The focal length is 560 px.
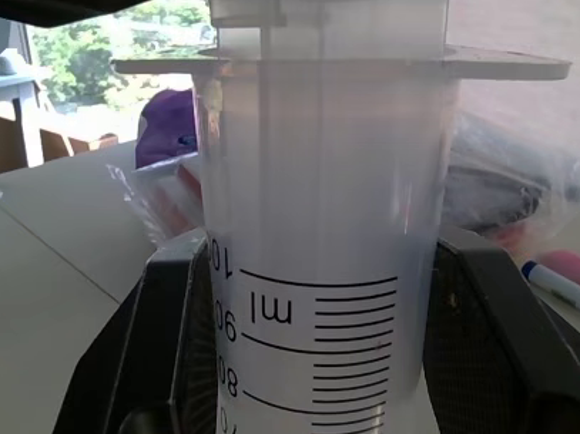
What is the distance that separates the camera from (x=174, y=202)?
0.441 m

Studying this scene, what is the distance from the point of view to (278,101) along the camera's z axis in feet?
0.233

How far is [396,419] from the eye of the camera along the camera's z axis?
0.285ft

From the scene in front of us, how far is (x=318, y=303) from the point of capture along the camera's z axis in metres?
0.077

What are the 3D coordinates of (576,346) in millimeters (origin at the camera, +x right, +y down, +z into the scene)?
(33, 15, 66)

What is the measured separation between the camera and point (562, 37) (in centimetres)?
68.7

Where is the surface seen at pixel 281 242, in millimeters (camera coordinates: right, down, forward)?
(-1, 3, 76)

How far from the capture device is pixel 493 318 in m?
0.070

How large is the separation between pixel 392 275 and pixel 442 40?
0.031 meters

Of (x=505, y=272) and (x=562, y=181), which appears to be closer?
(x=505, y=272)

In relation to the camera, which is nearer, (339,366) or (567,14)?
(339,366)

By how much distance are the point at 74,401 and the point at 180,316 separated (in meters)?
0.016

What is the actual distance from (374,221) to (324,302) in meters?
0.013

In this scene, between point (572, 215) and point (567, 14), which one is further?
point (567, 14)

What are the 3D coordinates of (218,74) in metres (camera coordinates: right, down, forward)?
(-0.009, -0.019, 0.074)

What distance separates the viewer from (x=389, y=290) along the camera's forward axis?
7.9 centimetres

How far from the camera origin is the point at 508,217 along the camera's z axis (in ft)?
1.415

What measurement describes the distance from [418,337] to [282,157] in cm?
3.5

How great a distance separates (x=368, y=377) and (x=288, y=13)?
51 mm

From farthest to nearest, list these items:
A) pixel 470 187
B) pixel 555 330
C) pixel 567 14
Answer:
1. pixel 567 14
2. pixel 470 187
3. pixel 555 330

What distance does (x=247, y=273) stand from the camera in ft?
0.258

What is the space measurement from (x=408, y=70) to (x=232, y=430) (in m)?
0.059

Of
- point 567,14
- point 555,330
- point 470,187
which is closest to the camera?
point 555,330
